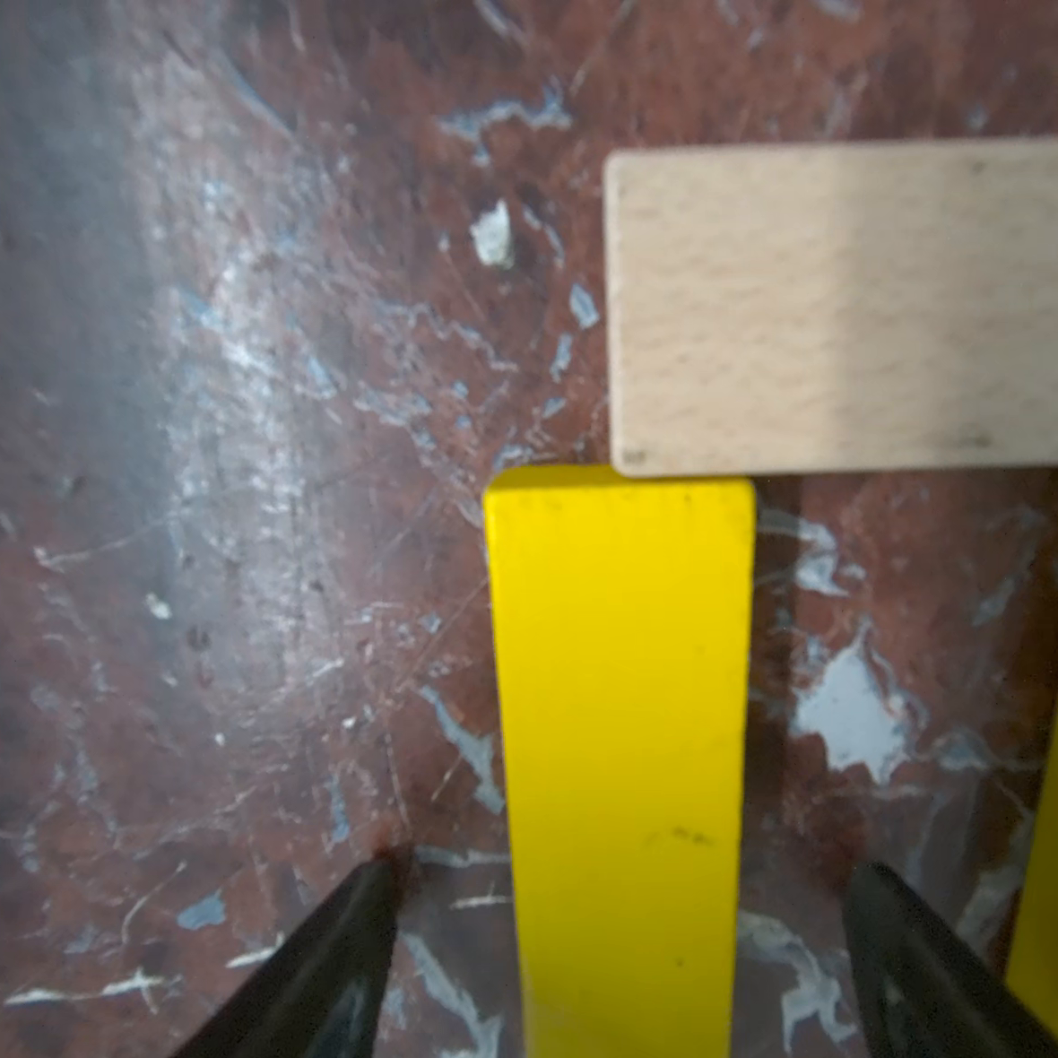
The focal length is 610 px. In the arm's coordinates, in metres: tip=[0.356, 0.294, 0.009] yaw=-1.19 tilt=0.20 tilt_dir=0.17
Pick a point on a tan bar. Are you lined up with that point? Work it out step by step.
Tan bar: at (1033, 299)
Going straight down, the gripper lands at: (623, 884)
Error right in the picture ≈ 0.039 m
Error up in the picture ≈ 0.079 m
Picture right, in the arm's axes = (cos(yaw), sin(yaw)) = (cos(-1.19), sin(-1.19)) = (0.372, -0.928)
Picture up, in the arm's axes = (-sin(yaw), cos(yaw)) = (0.928, 0.372)
Move = error right * picture right + error up * picture up = 0.039 * (0.372, -0.928) + 0.079 * (0.928, 0.372) = (0.088, -0.007) m
New position = tip + move = (0.356, 0.294) + (0.088, -0.007) = (0.444, 0.287) m
Length of the move = sqrt(0.088^2 + (-0.007)^2) = 0.088 m
Lined up (within 0.02 m)? 0.088 >= 0.02, so no
